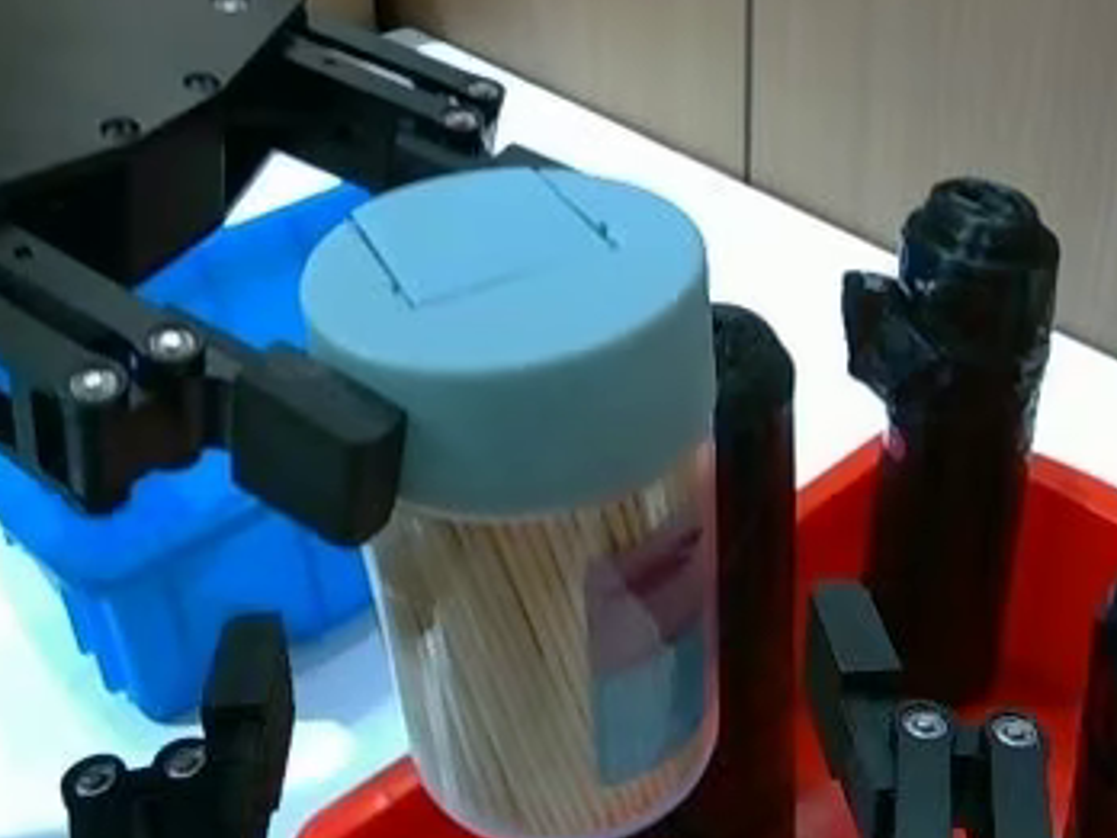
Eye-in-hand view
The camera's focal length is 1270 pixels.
is the pale grey-blue lid thinner than 1 inch across
a) No b) Yes
-> a
